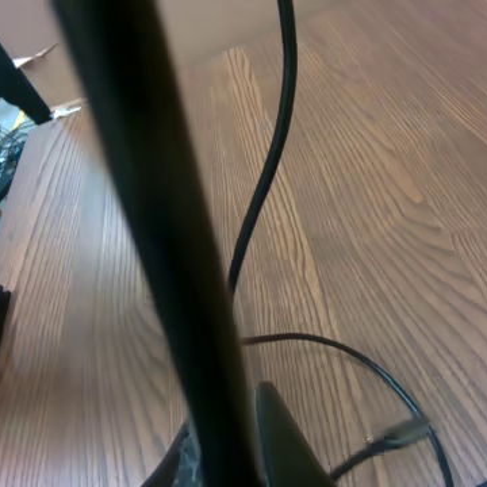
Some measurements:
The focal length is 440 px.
Gripper-to-silvery plug at pixel (x=403, y=433) alignment offset, please. 0.109 m right, 0.183 m down
How far should the end effector advance along its axis to be level with the silvery plug at pixel (x=403, y=433)? 0.156 m
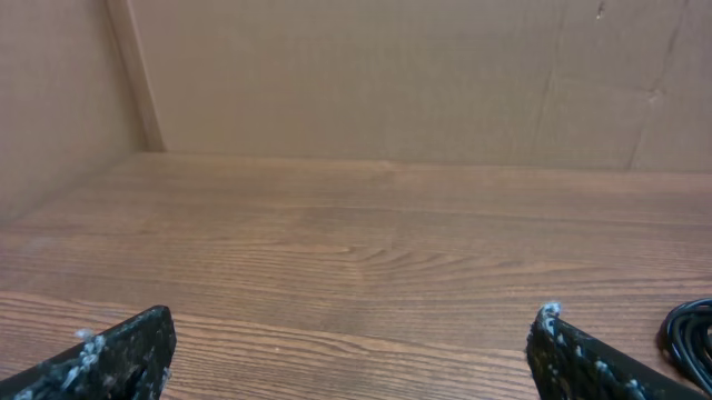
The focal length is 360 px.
Gripper-to-coil at pixel (x=689, y=335) alignment offset, please. 0.254 m right, 0.140 m down
How far should the end effector advance along its axis to be level with the coil at pixel (x=689, y=335)? 0.131 m
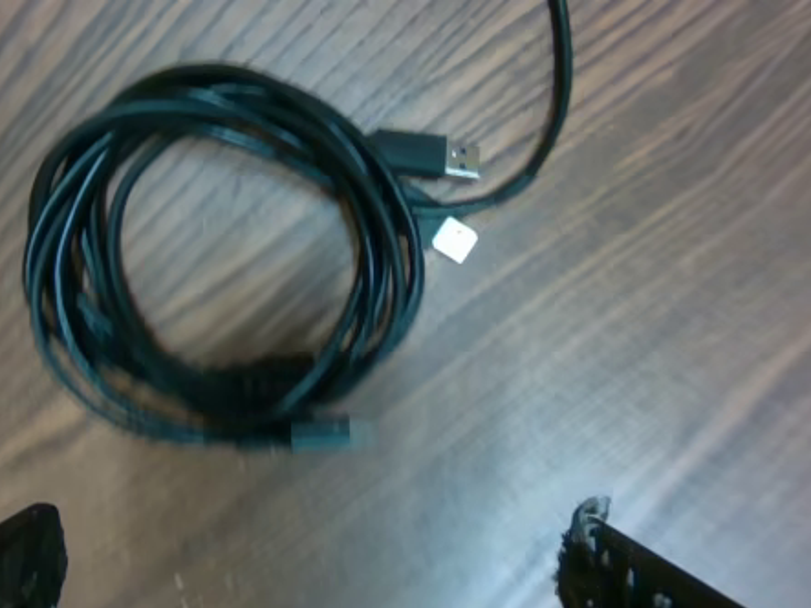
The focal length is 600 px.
How far should the end effector advance along its axis to be level with the small coil at pixel (x=57, y=275)? 0.121 m
